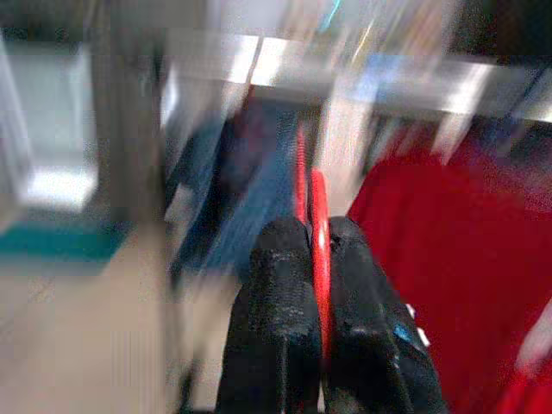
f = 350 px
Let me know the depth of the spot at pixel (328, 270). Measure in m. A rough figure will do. 0.07 m
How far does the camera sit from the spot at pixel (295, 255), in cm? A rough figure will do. 7 cm
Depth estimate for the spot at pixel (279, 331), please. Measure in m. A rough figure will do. 0.06 m
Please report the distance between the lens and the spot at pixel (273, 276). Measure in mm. 67 mm
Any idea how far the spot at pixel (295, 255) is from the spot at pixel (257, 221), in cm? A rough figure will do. 41 cm
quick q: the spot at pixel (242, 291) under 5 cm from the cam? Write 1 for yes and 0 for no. 0
